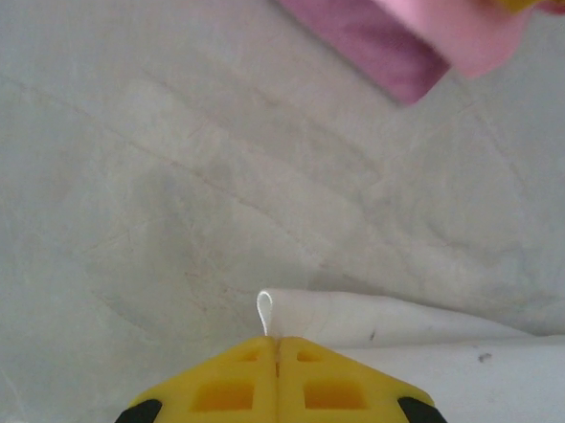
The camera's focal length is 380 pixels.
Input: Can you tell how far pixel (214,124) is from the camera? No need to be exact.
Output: Measured from the camera, pixel (214,124) is 123 mm away.
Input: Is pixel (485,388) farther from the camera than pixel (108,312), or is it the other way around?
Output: Given pixel (485,388) and pixel (108,312), the farther one from the lens is pixel (485,388).
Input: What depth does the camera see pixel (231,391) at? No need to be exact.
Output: In this image, the depth of pixel (231,391) is roughly 70 mm.
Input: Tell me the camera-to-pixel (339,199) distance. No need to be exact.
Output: Seen from the camera, pixel (339,199) lies at a depth of 134 mm.
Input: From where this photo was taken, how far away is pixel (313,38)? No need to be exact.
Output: The z-distance from the camera to pixel (313,38) is 129 mm.
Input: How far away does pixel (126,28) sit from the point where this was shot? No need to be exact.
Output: Measured from the camera, pixel (126,28) is 115 mm away.
